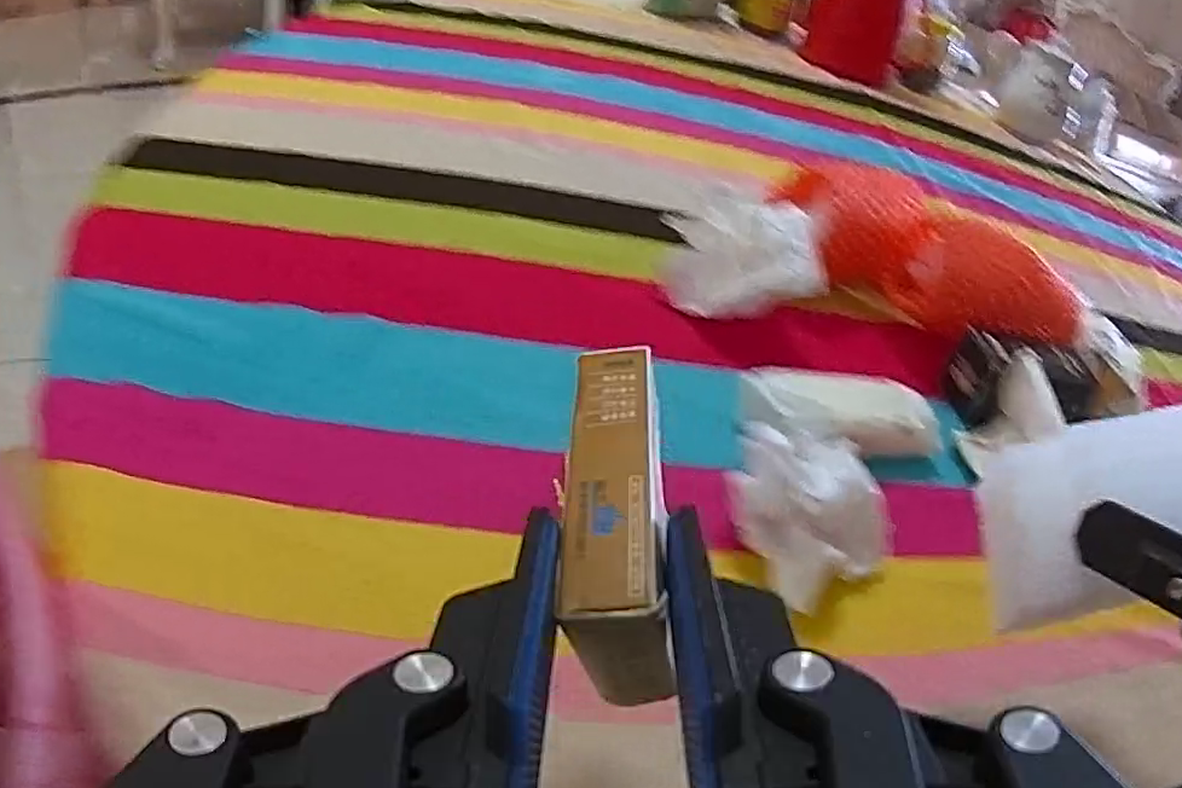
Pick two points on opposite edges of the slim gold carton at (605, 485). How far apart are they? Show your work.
Real size ≈ 7.2 cm
Opposite edges: (597, 350), (619, 705)
Size in the image = √((619 − 597)² + (705 − 350)²) = 356 px
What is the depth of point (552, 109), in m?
0.553
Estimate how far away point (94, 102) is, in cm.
199.4
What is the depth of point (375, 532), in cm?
23.3
